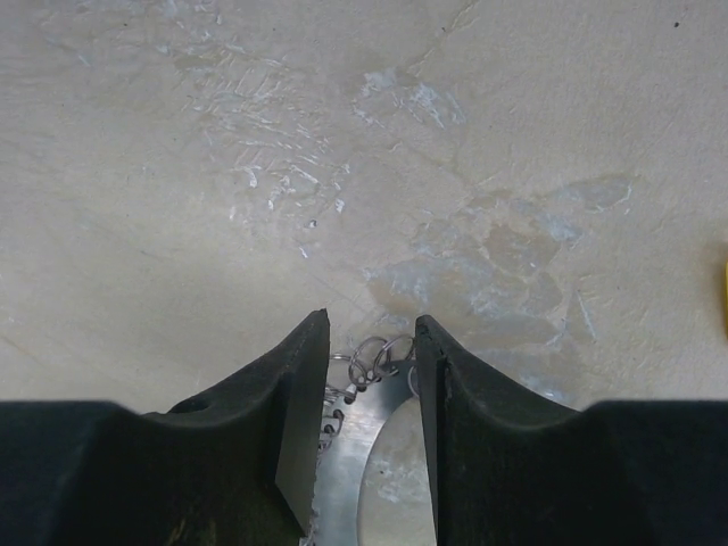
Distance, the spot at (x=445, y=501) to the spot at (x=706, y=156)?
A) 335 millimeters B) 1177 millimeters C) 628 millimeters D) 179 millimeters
D) 179 millimeters
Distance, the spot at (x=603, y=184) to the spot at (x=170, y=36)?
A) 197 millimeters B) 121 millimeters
A) 197 millimeters
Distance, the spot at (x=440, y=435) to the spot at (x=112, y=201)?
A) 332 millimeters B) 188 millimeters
B) 188 millimeters
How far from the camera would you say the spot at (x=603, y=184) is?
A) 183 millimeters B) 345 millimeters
A) 183 millimeters
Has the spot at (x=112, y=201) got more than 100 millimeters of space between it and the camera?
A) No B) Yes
B) Yes
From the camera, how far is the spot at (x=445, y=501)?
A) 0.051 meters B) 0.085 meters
B) 0.085 meters
